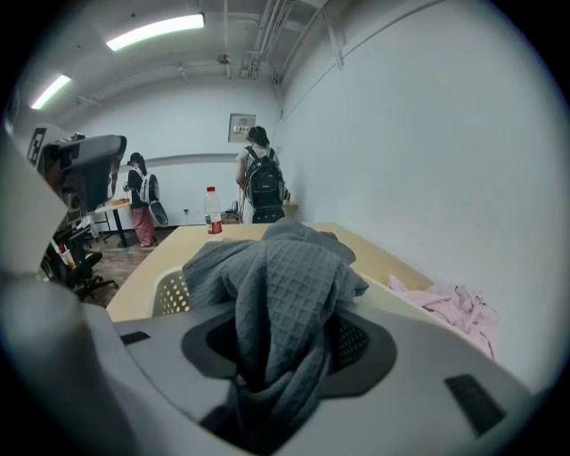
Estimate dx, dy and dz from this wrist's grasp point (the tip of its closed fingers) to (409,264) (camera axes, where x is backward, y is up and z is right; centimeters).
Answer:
(-37.2, -11.2, 56.5)

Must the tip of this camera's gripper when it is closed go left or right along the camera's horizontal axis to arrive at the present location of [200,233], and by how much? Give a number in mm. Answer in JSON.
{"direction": "left", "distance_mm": 427}

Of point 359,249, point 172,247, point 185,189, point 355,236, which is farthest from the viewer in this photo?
point 185,189

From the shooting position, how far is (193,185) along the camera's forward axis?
2.266 metres

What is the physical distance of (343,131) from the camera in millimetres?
823

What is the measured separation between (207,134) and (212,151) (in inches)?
13.81

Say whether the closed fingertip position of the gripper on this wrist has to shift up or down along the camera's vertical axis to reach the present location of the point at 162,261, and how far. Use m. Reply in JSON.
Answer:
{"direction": "down", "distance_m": 0.062}

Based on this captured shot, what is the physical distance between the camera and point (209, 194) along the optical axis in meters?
0.492

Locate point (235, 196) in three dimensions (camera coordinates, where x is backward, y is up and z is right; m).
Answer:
(-2.552, 0.630, -1.020)

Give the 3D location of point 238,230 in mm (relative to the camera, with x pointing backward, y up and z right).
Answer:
(-685, -12, -255)

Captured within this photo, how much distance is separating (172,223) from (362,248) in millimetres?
3298

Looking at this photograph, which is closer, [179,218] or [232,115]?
[232,115]

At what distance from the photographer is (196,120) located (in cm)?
178.9

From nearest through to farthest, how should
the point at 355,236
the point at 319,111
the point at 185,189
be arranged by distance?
the point at 355,236 < the point at 319,111 < the point at 185,189

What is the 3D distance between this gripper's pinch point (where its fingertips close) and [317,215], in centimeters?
122.3

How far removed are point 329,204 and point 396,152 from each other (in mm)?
641

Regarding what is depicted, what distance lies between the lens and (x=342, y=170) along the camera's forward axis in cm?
90.1

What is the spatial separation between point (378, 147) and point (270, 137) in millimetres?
2236

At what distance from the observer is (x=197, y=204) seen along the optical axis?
2.399 m

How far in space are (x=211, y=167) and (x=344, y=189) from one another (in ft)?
8.029

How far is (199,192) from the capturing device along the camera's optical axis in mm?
2341

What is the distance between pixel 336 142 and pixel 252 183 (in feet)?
2.484

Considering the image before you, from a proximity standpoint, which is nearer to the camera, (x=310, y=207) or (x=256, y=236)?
(x=256, y=236)

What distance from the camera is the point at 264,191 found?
3.777ft

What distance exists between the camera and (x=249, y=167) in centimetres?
109.6

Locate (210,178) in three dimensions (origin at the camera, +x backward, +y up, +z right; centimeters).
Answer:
(-231.8, 95.6, -147.0)

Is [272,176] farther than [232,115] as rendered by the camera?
No
